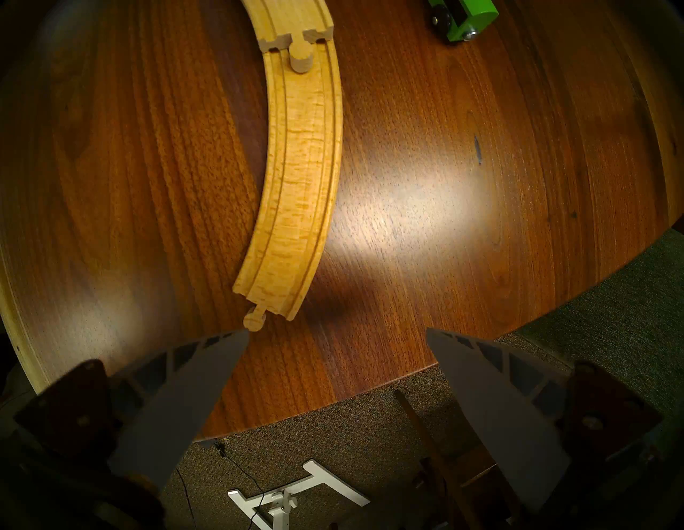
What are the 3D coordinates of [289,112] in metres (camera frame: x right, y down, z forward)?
(-0.026, -0.080, 0.133)

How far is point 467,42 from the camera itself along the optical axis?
0.475 ft

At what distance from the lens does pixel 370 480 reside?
1.19 metres

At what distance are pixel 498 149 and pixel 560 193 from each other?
65 millimetres

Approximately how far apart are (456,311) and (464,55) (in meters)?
0.17

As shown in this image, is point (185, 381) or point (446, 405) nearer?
point (185, 381)

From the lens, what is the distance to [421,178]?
15.8cm

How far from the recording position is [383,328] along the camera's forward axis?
0.17 metres

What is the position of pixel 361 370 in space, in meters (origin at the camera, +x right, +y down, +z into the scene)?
(0.016, 0.075, 0.177)

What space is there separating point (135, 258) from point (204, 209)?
0.181 ft

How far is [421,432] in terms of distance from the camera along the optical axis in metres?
0.89

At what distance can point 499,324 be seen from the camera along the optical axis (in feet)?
0.60

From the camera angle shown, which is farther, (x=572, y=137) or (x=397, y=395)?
(x=397, y=395)

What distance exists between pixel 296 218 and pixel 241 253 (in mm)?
42

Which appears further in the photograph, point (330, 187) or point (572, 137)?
point (572, 137)

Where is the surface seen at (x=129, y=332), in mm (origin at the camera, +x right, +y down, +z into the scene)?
(-139, 47, 155)

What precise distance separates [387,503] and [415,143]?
1807mm

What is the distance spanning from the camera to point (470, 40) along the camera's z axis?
0.14 meters

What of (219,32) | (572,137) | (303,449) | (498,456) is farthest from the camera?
(303,449)

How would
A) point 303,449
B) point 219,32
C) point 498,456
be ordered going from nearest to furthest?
point 498,456
point 219,32
point 303,449

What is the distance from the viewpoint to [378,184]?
0.513ft

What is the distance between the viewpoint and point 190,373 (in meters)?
0.07

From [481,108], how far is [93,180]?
10.00 inches
